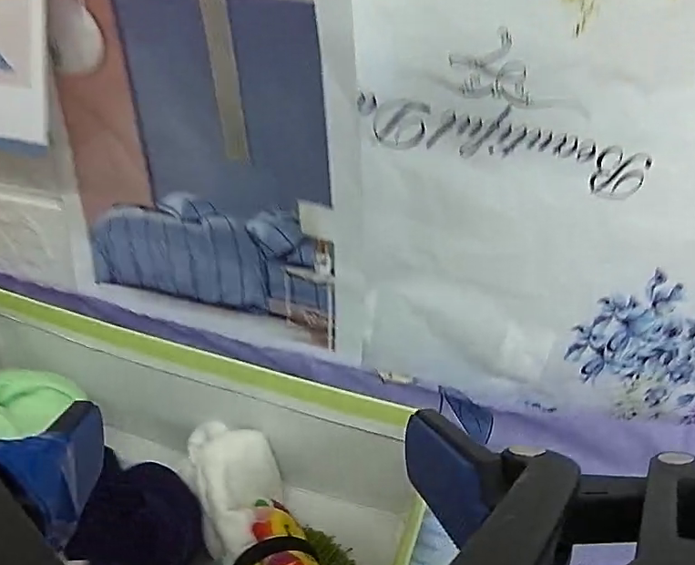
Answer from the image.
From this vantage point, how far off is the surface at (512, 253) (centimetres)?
around 36.1 centimeters
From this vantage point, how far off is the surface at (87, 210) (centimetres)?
around 41.5 centimeters
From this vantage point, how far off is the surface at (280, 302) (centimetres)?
around 40.8 centimeters
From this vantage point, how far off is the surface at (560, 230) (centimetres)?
around 34.7 centimeters
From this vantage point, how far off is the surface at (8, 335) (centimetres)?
around 36.8 centimeters
